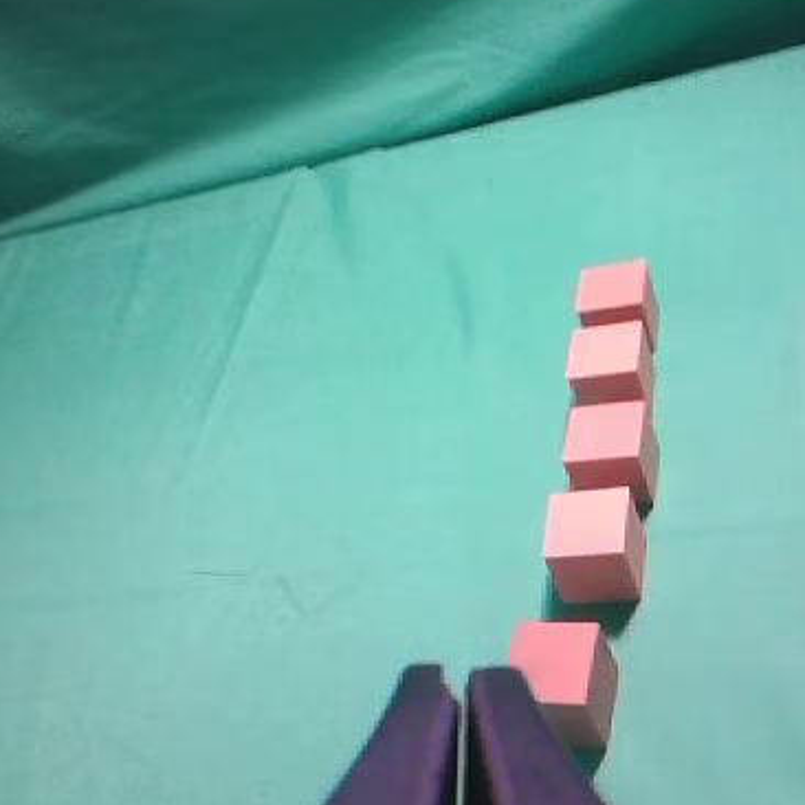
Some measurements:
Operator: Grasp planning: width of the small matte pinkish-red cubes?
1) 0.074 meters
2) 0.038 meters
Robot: 2)
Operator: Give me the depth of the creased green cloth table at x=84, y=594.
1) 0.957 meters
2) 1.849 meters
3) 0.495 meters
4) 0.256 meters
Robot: 3)
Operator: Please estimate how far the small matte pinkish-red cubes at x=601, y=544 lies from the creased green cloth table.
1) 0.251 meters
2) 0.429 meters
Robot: 1)
